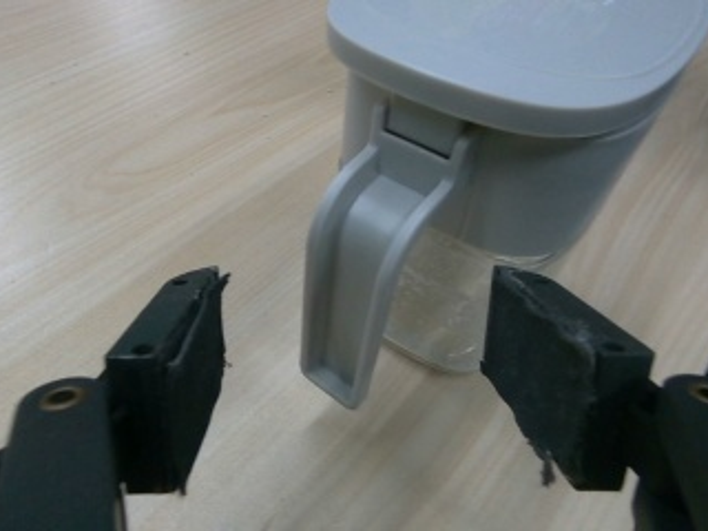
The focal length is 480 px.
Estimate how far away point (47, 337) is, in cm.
18.7
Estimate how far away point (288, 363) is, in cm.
18.1
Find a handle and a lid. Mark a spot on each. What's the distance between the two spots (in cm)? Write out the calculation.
Handle: at (392, 186), depth ≈ 10.9 cm
Lid: at (538, 67), depth ≈ 9.2 cm
Offset in the image plane ≈ 3.3 cm
Depth offset = 10.9 - 9.2 = 1.7 cm
Distance = sqrt(offset in the image plane^2 + depth offset^2) = sqrt(3.3^2 + 1.7^2) = 3.7 cm
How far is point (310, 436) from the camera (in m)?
0.164
